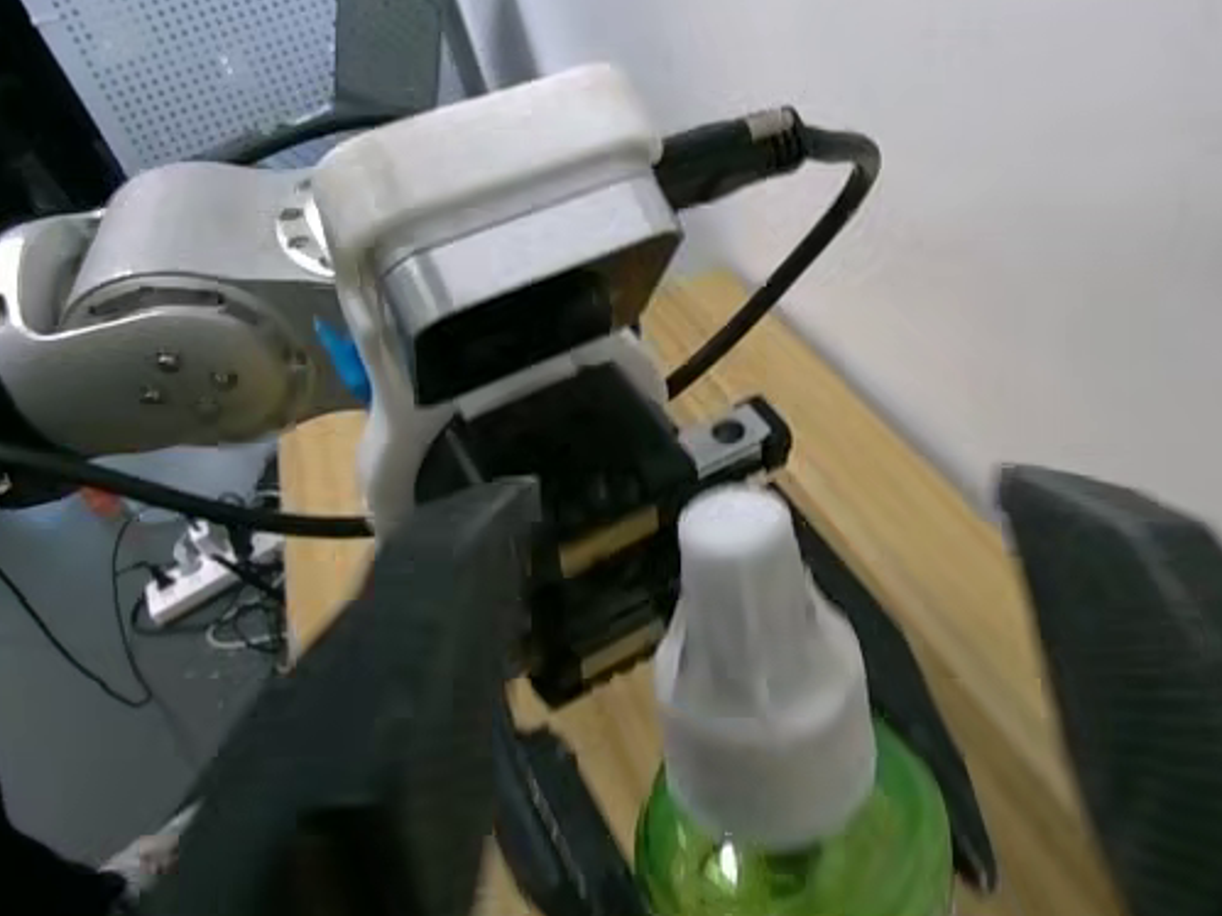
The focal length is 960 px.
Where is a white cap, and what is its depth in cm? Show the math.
Pixel: (762, 684)
Opposite edges: (657, 679), (859, 656)
Span in pixels = sqrt((859 - 657)**2 + (679 - 656)**2) = 203 px
Real span ~ 2.4 cm
Distance = focal length * real span / span in pixels = 960 * 2.4 / 203 = 11.3 cm
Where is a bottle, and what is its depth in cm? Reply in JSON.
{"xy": [794, 870], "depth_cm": 11.6}
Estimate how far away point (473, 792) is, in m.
0.075
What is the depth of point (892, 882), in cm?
11.8
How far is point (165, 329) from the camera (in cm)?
21.7
